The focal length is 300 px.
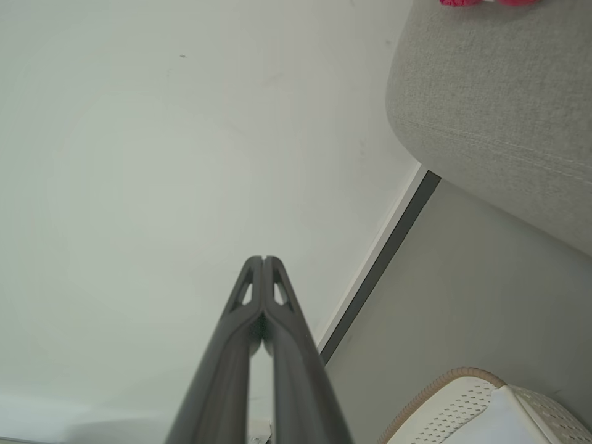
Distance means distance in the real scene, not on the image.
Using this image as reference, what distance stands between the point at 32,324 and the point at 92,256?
0.931 feet

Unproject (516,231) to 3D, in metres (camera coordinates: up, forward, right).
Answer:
(-0.017, 0.535, 0.372)

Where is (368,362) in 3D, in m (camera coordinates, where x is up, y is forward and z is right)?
(-0.363, 0.770, 0.187)

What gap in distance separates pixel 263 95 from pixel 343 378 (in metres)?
0.757

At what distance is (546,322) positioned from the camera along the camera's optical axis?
1.474 ft

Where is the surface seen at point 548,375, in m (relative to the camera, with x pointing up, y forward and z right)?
(-0.215, 0.422, 0.354)

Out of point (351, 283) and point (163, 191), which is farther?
point (351, 283)

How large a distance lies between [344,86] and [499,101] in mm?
420

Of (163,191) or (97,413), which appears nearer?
(163,191)

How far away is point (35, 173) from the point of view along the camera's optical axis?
548 millimetres

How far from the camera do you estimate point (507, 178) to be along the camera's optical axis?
24.0 cm

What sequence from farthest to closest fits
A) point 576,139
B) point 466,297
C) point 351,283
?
point 351,283 → point 466,297 → point 576,139

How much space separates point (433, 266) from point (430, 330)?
137mm

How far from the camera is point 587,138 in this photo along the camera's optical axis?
17.0 cm

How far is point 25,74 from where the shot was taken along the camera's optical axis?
481mm

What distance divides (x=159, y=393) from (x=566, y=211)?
1053mm

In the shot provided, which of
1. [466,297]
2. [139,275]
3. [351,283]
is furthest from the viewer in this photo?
[351,283]

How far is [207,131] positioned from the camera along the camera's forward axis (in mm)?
585

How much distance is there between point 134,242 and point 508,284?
732 millimetres

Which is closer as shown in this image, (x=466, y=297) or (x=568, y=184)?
(x=568, y=184)

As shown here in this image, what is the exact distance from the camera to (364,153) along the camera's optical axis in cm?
66.9

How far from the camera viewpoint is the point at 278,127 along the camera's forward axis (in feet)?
1.997

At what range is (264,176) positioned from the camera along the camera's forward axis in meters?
0.645
